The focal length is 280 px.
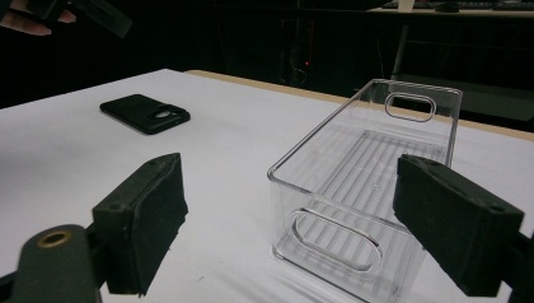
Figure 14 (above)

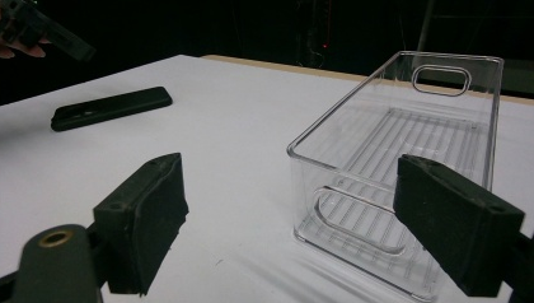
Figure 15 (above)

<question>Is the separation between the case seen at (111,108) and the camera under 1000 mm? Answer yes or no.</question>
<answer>Yes.</answer>
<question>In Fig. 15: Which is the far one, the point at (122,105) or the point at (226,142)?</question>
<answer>The point at (122,105).</answer>
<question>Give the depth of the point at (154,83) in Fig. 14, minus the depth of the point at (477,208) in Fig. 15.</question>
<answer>543 mm.</answer>
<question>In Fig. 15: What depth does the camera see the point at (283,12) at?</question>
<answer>1560 mm.</answer>
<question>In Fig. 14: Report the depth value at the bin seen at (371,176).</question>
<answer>295 mm.</answer>
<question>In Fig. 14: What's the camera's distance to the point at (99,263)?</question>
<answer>61 mm.</answer>
